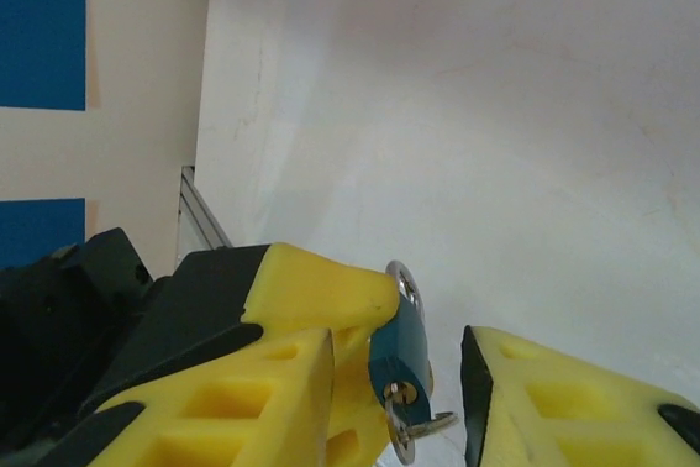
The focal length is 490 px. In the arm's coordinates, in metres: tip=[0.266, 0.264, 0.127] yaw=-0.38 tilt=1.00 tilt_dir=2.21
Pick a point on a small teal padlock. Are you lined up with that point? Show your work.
Small teal padlock: at (399, 368)
Spot straight below the gripper: (673, 277)
Error right in the image ≈ -0.012 m
Error up in the image ≈ -0.009 m
Image right, in the arm's axes = (cos(yaw), sin(yaw)) = (cos(-0.38), sin(-0.38)) = (0.929, -0.371)
Image up, in the arm's axes = (-sin(yaw), cos(yaw)) = (0.371, 0.929)
Move = error right * image right + error up * image up = -0.012 * (0.929, -0.371) + (-0.009) * (0.371, 0.929) = (-0.014, -0.004) m
Goal = tip + move = (0.266, 0.264) + (-0.014, -0.004) = (0.252, 0.260) m
Distance to move = sqrt((-0.014)^2 + (-0.004)^2) = 0.015 m
Lined up (within 0.02 m)? 0.015 < 0.02, so yes
